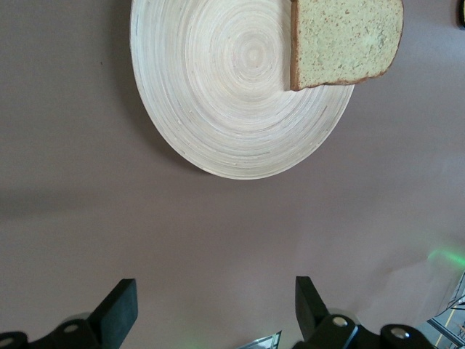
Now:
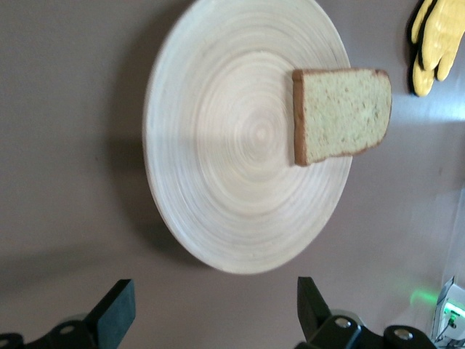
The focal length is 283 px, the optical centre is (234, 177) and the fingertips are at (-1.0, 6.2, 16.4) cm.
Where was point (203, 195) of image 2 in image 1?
[190, 104]
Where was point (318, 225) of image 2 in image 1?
[308, 150]
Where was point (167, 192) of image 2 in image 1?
[153, 95]
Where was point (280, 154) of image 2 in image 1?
[273, 77]
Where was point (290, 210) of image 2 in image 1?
[280, 132]
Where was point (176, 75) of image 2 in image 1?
out of view
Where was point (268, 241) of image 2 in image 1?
[254, 156]
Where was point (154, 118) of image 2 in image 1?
[138, 27]
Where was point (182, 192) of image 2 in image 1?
[168, 98]
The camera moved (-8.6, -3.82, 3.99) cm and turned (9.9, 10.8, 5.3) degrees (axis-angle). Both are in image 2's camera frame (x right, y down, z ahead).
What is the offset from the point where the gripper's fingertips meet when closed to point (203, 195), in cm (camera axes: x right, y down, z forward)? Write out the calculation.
In image 1: (190, 104)
Lens distortion: small
With the camera's turn undone = (190, 104) rotated by (-9.9, -10.8, -5.3) degrees = (131, 159)
Parallax in x = 131 - 203 = -72 px
Pixels from centre = 131 - 234 = -103 px
Depth = (focal length * move right - pixels from centre * move ahead) / parallax = (283 * (-8.6) - (-103) * 3.99) / (-72) = (-2433.8 - (-410.97)) / (-72) = -2022.83 / (-72) = 28.1 cm
Right of the camera = (x - centre x) * depth / focal length = (203 - 234) * 28.1 / 283 = -3.1 cm
Down from the camera = (y - centre y) * depth / focal length = (195 - 177) * 28.1 / 283 = 1.8 cm
From the fingertips = (right, down, depth) - fingertips = (-3.1, 1.8, 28.1) - (-1.0, 6.2, 16.4) = (-2.1, -4.4, 11.7) cm
Between the fingers? no
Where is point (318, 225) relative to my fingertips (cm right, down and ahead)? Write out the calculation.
In image 1: (308, 150)
Lens distortion: small
With the camera's turn undone = (308, 150) rotated by (-9.9, -10.8, -5.3) degrees = (252, 195)
Parallax in x = 252 - 318 = -66 px
Pixels from centre = 252 - 234 = 18 px
Depth = (focal length * move right - pixels from centre * move ahead) / parallax = (283 * (-8.6) - 18 * 3.99) / (-66) = (-2433.8 - 71.82) / (-66) = -2505.62 / (-66) = 38.0 cm
Right of the camera = (x - centre x) * depth / focal length = (318 - 234) * 38.0 / 283 = 11.3 cm
Down from the camera = (y - centre y) * depth / focal length = (225 - 177) * 38.0 / 283 = 6.4 cm
From the fingertips = (right, down, depth) - fingertips = (11.3, 6.4, 38.0) - (-1.0, 6.2, 16.4) = (12.3, 0.2, 21.6) cm
Between the fingers? no
